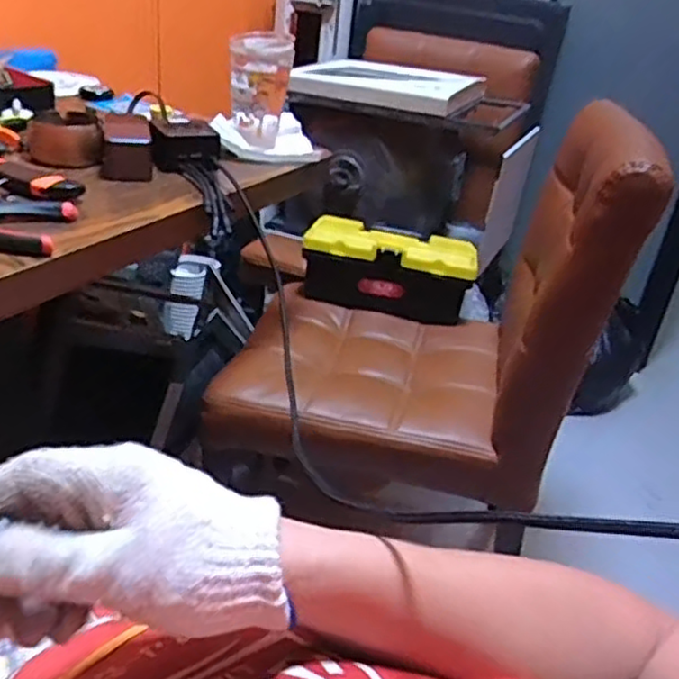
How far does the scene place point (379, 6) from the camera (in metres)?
1.828

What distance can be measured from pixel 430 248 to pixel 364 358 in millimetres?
221

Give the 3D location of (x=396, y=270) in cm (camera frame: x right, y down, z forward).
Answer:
(9.4, -11.4, 113.6)

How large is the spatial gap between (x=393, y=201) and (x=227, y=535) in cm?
111.4

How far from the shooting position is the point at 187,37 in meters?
2.019

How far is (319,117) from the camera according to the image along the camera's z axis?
128.7 centimetres

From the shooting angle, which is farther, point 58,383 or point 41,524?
point 58,383

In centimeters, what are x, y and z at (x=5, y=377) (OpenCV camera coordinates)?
(-50.7, 5.8, 104.4)

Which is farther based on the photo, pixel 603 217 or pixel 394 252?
pixel 394 252

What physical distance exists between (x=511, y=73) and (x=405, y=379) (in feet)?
2.326

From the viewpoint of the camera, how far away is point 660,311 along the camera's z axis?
1706 mm

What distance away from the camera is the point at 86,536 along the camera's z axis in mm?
294

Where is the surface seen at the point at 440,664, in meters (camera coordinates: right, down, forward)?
(0.051, 0.162, 0.348)

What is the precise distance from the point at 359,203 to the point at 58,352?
0.630 m

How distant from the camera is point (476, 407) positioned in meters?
1.000

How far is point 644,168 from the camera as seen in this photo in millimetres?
691

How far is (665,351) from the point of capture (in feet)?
5.939

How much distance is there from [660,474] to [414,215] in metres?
1.053

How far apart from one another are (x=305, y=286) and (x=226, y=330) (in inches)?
12.75

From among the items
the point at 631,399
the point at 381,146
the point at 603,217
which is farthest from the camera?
the point at 631,399

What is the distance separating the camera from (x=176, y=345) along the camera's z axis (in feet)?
3.914

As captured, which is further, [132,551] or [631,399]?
[631,399]

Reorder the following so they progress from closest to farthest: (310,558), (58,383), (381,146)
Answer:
(310,558), (58,383), (381,146)
